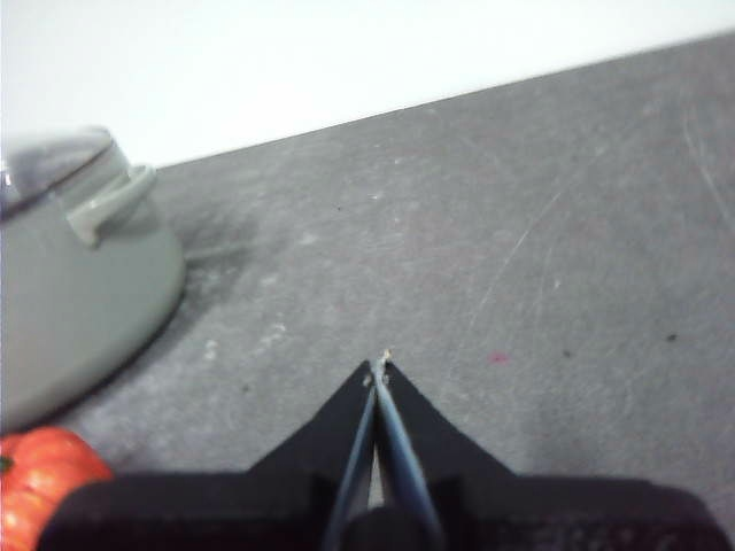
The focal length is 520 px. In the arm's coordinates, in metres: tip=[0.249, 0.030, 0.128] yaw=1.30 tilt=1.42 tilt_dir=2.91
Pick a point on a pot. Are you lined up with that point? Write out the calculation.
Pot: pixel (80, 299)
Going straight down, the gripper lands: below the picture
Error right in the picture ≈ -0.207 m
Error up in the picture ≈ 0.180 m
Picture right, in the arm's axes = (cos(yaw), sin(yaw)) = (cos(1.30), sin(1.30)) = (0.267, 0.964)
Picture up, in the arm's axes = (-sin(yaw), cos(yaw)) = (-0.964, 0.267)
Move = error right * picture right + error up * picture up = -0.207 * (0.267, 0.964) + 0.180 * (-0.964, 0.267) = (-0.229, -0.151) m
Target = tip + move = (0.249, 0.030) + (-0.229, -0.151) = (0.020, -0.121) m
Distance to move = sqrt((-0.229)^2 + (-0.151)^2) = 0.274 m
Lined up (within 0.02 m)? 0.274 >= 0.02, so no
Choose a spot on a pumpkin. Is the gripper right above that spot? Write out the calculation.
Pumpkin: pixel (46, 476)
Going straight down, the gripper lands: below the picture
Error right in the picture ≈ -0.178 m
Error up in the picture ≈ 0.061 m
Picture right, in the arm's axes = (cos(yaw), sin(yaw)) = (cos(1.30), sin(1.30)) = (0.267, 0.964)
Picture up, in the arm's axes = (-sin(yaw), cos(yaw)) = (-0.964, 0.267)
Move = error right * picture right + error up * picture up = -0.178 * (0.267, 0.964) + 0.061 * (-0.964, 0.267) = (-0.106, -0.155) m
Target = tip + move = (0.249, 0.030) + (-0.106, -0.155) = (0.143, -0.125) m
Distance to move = sqrt((-0.106)^2 + (-0.155)^2) = 0.188 m
Lined up (within 0.02 m)? 0.188 >= 0.02, so no
